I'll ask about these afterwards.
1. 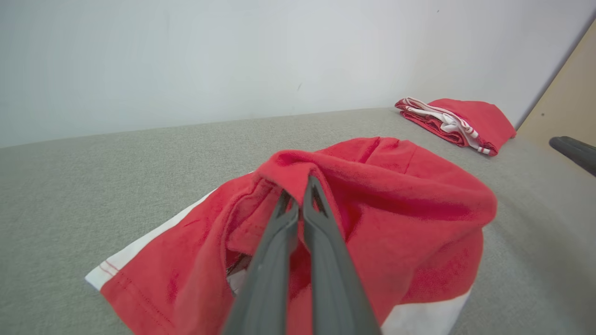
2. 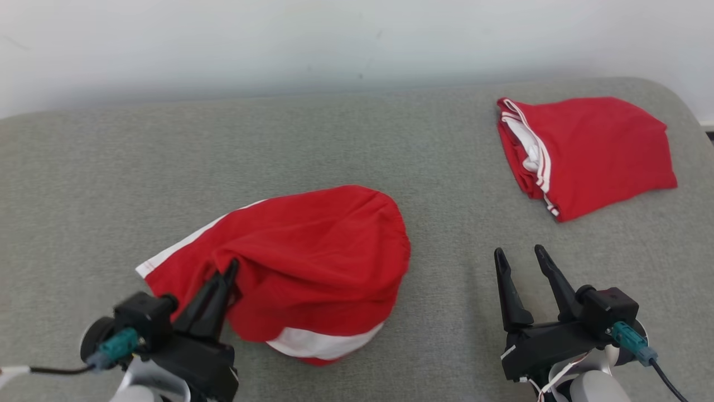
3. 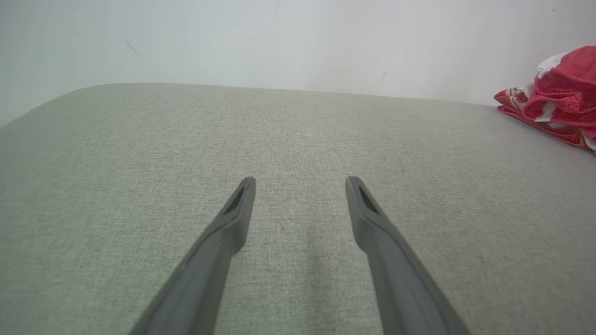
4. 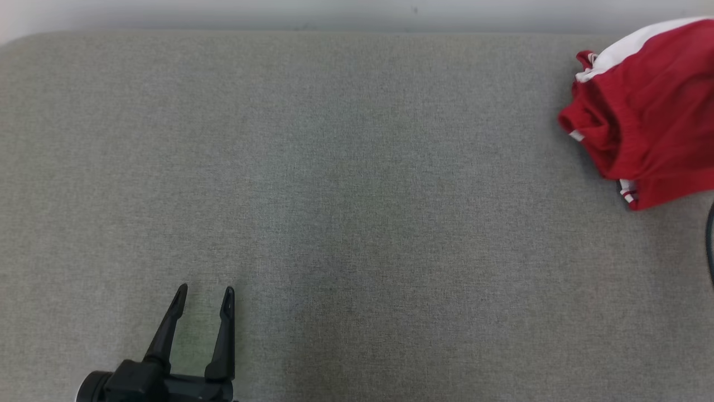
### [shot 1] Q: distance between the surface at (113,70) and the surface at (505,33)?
111.7 centimetres.

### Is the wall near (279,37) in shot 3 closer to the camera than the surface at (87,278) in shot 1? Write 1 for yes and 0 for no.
0

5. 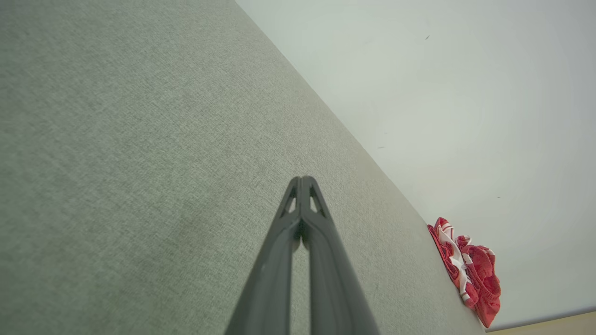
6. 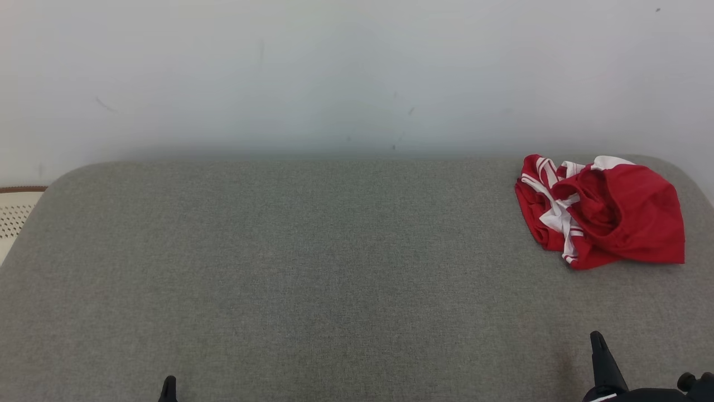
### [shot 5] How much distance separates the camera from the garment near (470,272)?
44.0 centimetres.

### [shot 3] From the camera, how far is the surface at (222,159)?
19.6 centimetres.

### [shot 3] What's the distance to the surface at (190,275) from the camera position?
6.1 centimetres.

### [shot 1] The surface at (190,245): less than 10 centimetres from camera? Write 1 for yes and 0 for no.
0

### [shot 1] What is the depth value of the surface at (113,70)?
39.0 centimetres.

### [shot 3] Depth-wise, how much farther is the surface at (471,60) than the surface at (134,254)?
39.1 centimetres.

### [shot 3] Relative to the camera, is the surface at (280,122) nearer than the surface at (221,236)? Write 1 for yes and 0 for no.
0

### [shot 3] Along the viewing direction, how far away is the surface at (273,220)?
15.4 centimetres.

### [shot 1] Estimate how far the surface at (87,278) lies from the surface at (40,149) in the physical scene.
23.0 centimetres.

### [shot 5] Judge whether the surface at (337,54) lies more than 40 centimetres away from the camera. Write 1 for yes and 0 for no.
1

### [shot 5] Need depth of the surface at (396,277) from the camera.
26.7 centimetres.

